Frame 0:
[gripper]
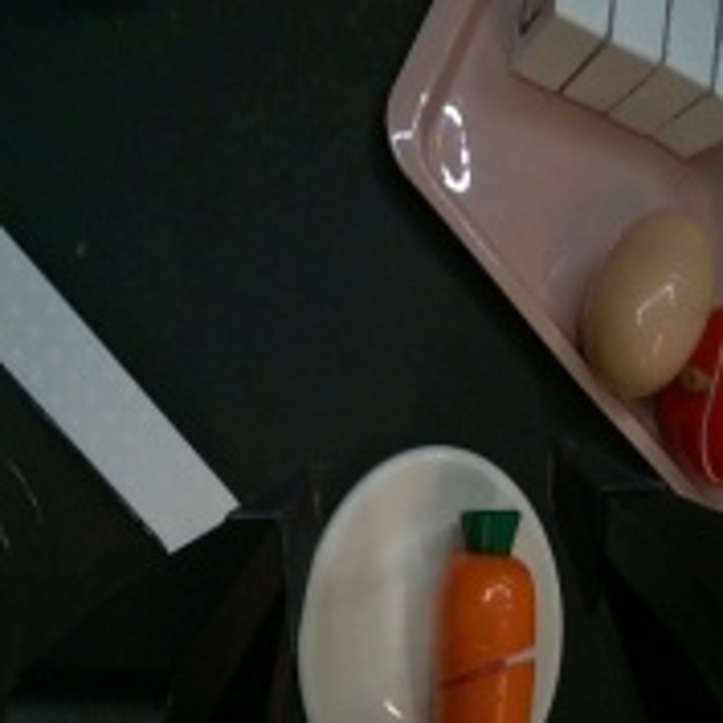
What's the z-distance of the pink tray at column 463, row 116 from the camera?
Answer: about 249 mm
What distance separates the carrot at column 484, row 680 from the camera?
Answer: about 192 mm
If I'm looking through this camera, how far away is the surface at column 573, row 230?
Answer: about 254 mm
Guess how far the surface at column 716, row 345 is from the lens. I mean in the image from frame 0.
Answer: about 229 mm
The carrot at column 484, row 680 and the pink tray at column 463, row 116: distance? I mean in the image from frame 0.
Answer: about 156 mm
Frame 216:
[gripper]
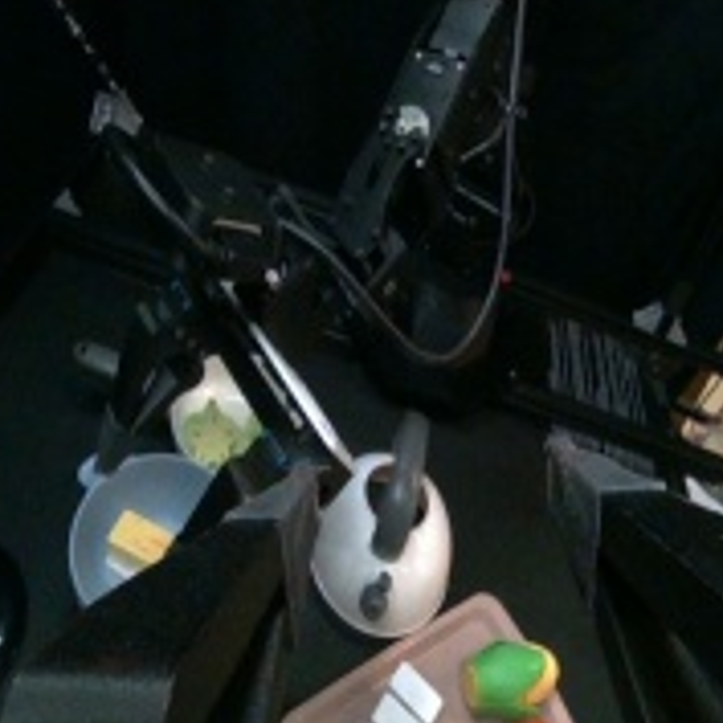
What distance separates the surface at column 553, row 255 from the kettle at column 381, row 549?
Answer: about 462 mm
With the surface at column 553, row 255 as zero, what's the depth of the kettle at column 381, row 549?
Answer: about -340 mm
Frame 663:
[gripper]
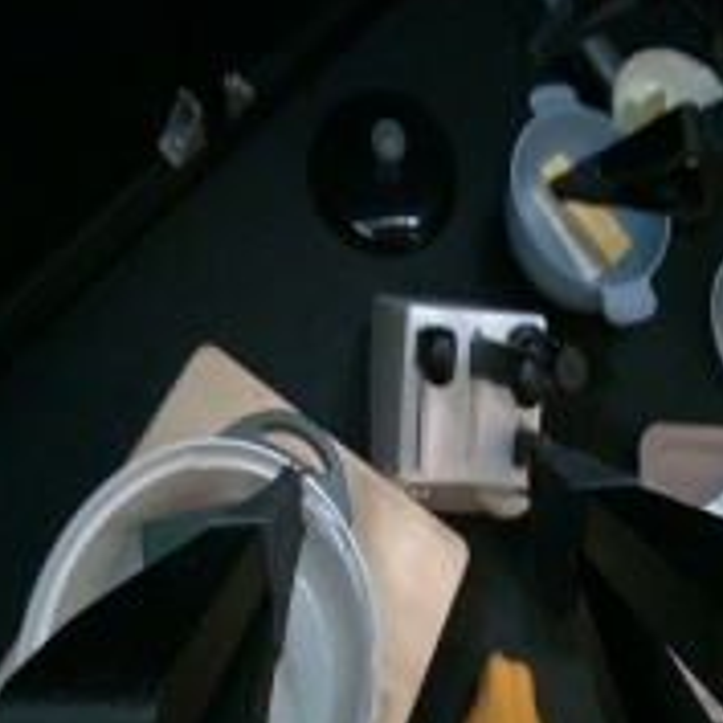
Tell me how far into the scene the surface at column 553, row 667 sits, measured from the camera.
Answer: about 380 mm
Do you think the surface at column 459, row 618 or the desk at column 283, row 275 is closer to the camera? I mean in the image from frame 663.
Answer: the surface at column 459, row 618
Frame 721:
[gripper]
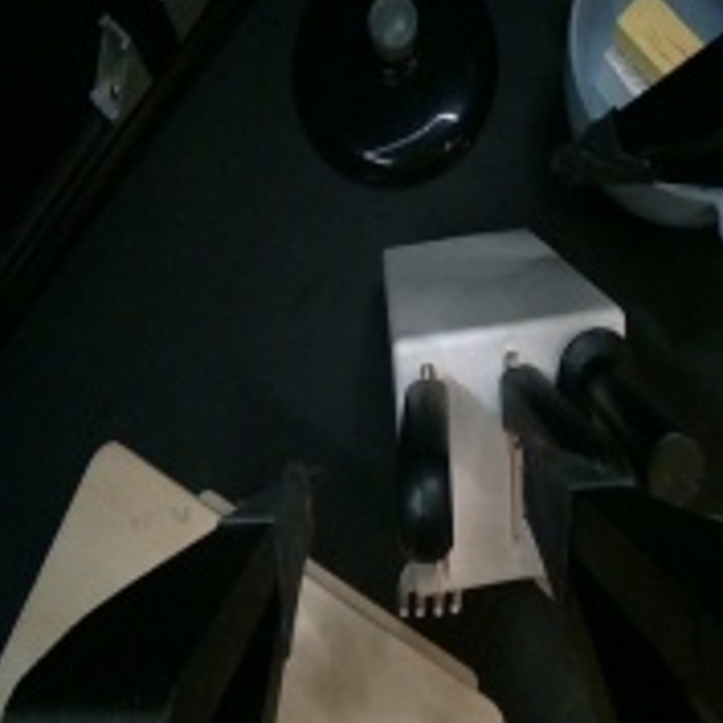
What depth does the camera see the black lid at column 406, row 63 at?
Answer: about 351 mm
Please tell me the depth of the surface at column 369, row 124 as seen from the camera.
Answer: about 348 mm
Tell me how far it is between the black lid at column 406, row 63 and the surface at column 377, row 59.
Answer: about 16 mm
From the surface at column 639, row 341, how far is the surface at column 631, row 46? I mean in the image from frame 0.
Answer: about 80 mm
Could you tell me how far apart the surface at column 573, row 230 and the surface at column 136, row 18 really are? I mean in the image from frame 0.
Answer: about 172 mm
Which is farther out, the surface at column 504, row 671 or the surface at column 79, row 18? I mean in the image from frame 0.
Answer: the surface at column 79, row 18
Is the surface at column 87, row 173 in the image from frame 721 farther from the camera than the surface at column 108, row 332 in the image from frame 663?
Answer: no
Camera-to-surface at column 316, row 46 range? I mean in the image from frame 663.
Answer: about 522 mm
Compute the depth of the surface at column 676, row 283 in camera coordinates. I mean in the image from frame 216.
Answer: about 796 mm
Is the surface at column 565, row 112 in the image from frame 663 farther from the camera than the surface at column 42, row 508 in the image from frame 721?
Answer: yes
